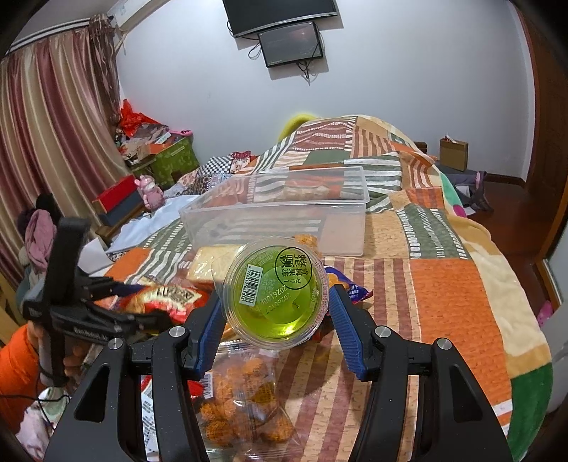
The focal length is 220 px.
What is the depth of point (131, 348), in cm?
6.3
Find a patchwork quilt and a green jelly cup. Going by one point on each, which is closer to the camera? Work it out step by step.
Patchwork quilt: at (443, 302), depth ~ 16.6 cm
Green jelly cup: at (277, 295), depth ~ 10.4 cm
Comparison: 10.4 < 16.6
Closer to the camera: green jelly cup
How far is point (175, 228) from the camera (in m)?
0.41
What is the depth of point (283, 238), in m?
0.11
